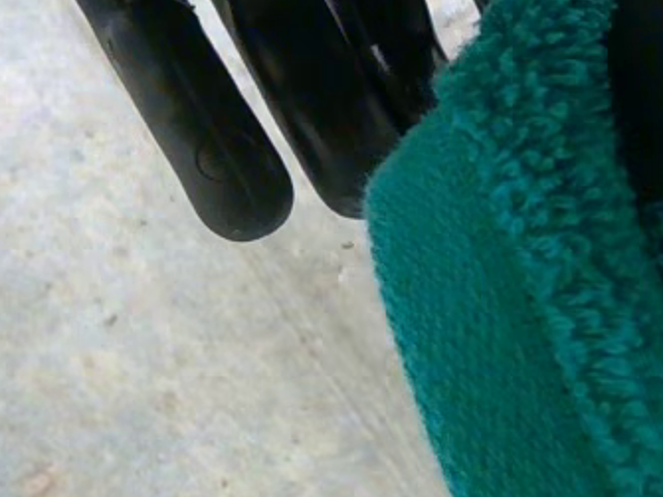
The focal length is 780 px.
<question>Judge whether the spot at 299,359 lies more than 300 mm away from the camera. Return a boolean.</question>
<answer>True</answer>
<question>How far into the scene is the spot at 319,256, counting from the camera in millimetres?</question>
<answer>750 mm.</answer>
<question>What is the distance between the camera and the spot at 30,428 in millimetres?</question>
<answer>681 mm.</answer>
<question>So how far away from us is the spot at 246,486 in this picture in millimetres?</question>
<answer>697 mm.</answer>
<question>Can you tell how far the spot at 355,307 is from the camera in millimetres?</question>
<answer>745 mm.</answer>
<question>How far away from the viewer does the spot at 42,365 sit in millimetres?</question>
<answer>693 mm.</answer>
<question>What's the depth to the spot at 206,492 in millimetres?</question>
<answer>691 mm.</answer>
